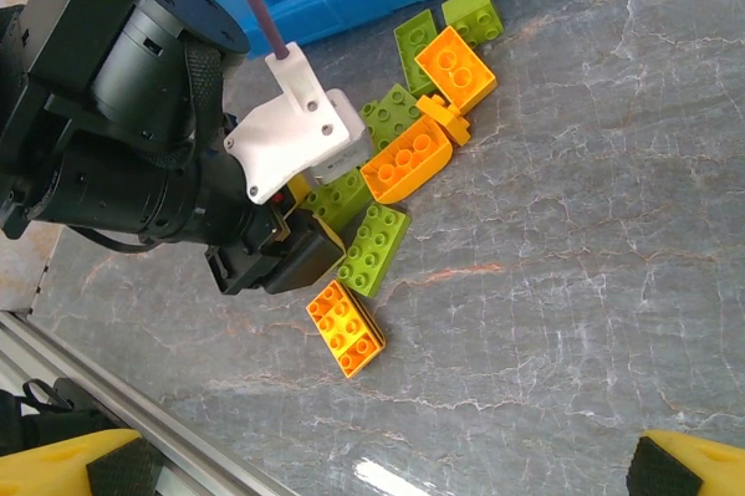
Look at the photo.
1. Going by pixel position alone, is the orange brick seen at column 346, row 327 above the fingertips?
yes
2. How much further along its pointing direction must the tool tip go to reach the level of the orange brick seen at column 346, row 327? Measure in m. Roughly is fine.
0.21 metres
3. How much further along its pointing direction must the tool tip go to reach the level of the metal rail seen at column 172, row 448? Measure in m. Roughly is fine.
0.24 metres
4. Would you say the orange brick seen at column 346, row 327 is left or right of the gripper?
left
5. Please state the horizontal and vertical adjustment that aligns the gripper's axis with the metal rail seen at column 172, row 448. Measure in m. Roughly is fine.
left by 0.19 metres, then down by 0.25 metres
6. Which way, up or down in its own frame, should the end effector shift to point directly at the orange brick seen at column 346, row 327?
down
